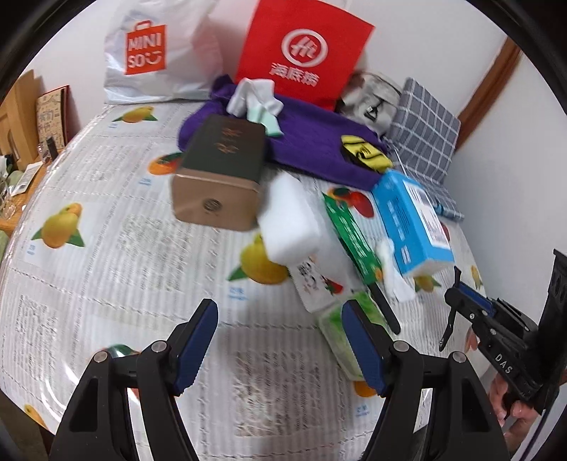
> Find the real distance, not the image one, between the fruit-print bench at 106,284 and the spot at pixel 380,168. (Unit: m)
Approximately 0.41 meters.
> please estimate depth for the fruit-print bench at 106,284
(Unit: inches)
Approximately 6 inches.
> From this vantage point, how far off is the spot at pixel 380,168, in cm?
Approximately 33 centimeters.
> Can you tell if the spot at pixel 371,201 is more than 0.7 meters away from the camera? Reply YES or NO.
NO.
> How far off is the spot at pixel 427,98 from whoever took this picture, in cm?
Approximately 33 centimeters.
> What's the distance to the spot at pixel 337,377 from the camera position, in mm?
Approximately 173 millimeters.
